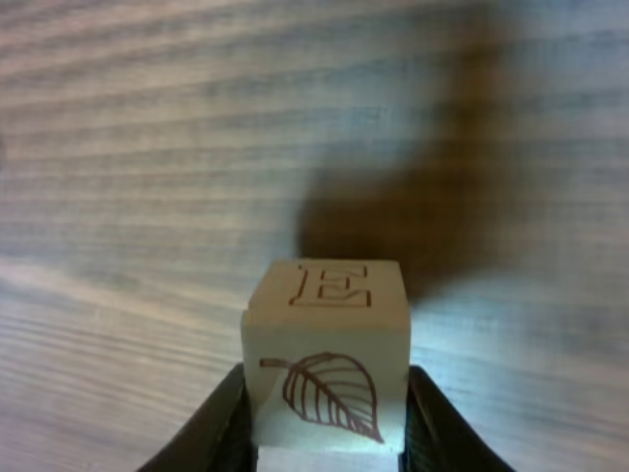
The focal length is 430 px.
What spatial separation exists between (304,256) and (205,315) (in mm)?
40

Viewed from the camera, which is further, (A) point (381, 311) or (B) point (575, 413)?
(B) point (575, 413)

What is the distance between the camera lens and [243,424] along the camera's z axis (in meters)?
0.079

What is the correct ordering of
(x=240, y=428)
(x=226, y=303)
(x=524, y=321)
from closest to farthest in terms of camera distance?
(x=240, y=428) → (x=524, y=321) → (x=226, y=303)

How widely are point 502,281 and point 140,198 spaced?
9.7 centimetres

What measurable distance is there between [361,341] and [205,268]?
0.058 m

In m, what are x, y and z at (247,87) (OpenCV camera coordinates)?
(-0.016, -0.034, 0.099)

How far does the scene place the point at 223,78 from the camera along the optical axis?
3.91 inches

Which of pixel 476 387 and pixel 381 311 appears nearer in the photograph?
pixel 381 311

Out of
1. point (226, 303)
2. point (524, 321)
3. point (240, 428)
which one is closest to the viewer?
point (240, 428)

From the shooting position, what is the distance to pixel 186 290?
0.128 m

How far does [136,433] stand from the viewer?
0.163m

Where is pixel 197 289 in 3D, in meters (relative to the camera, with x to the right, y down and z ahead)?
(-0.034, 0.016, 0.127)

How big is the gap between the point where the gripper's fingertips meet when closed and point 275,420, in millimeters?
14

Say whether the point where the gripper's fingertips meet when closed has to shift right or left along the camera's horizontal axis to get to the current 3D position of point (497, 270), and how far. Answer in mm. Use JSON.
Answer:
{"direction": "right", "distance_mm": 41}

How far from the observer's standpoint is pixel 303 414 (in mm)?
86

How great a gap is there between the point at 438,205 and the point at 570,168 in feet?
0.091

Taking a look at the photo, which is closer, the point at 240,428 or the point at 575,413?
the point at 240,428

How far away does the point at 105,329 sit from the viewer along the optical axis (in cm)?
14.5

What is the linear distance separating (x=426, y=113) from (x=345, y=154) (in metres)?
0.020

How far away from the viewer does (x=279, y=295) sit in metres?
0.090

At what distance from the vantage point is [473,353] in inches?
4.31

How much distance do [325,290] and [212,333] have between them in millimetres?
55

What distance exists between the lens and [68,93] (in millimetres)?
112

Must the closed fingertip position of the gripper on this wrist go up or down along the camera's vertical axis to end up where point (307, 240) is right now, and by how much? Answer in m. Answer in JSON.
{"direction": "up", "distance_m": 0.033}

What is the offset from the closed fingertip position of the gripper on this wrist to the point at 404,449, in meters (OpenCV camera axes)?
(0.016, 0.009, -0.008)

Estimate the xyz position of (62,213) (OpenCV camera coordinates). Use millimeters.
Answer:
(-76, -7, 129)
